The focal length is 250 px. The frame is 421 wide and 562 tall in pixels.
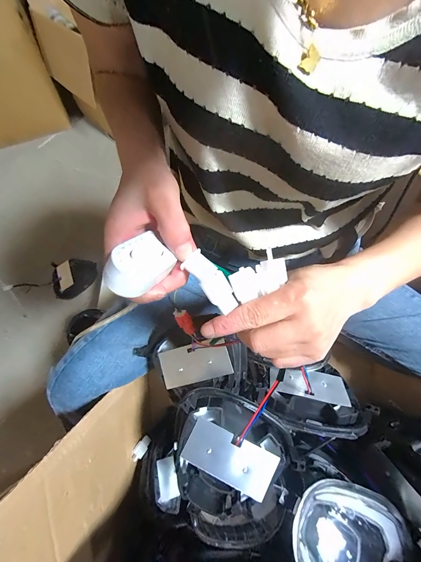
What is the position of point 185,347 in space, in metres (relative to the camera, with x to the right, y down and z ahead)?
(-0.034, 0.092, 0.342)

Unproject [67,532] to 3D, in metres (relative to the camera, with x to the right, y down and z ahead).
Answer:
(-0.158, 0.277, 0.273)

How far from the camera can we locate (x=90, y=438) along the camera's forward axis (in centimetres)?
30.3

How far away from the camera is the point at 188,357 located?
0.344m

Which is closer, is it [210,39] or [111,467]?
[210,39]

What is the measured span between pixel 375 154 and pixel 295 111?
0.207 feet

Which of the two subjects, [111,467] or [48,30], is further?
[48,30]

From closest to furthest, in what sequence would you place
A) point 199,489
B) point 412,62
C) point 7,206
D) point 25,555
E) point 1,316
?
point 412,62, point 25,555, point 199,489, point 1,316, point 7,206

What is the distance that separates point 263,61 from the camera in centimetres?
15.8

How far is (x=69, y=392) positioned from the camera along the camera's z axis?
337 millimetres

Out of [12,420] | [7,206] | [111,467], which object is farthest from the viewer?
[7,206]

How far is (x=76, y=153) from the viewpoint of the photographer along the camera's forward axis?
1.292 meters

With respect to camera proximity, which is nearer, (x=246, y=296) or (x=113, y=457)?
(x=246, y=296)

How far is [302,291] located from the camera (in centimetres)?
16.5

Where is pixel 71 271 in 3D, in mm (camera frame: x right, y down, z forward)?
(-469, -31, 835)

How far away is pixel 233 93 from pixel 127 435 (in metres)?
0.453

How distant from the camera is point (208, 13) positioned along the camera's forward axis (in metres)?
0.150

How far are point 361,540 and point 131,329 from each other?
0.377 m

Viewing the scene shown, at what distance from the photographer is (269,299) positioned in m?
0.171

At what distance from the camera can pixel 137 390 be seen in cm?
40.5

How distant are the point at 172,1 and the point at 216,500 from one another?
0.455m

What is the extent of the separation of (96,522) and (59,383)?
0.604 ft

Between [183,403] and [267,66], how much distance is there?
30.3cm
